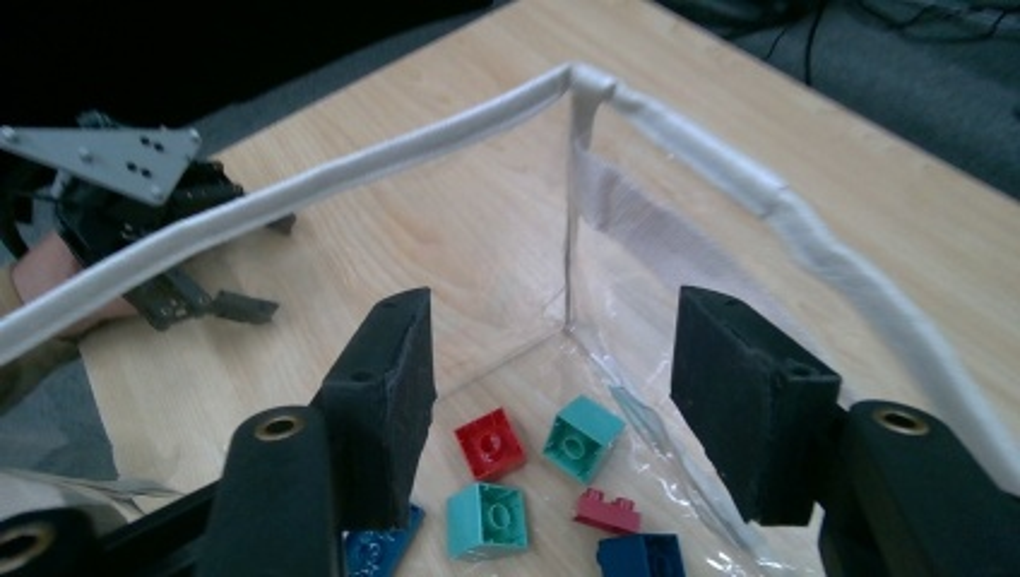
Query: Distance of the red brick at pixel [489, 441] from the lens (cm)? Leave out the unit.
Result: 29.9
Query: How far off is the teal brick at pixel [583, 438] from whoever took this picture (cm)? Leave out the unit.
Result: 28.8
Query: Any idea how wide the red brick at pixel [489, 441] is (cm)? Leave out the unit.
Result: 3.0
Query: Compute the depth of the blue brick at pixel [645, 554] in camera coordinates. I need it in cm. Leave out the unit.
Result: 25.0
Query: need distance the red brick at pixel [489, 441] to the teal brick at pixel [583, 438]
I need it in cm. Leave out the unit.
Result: 5.3
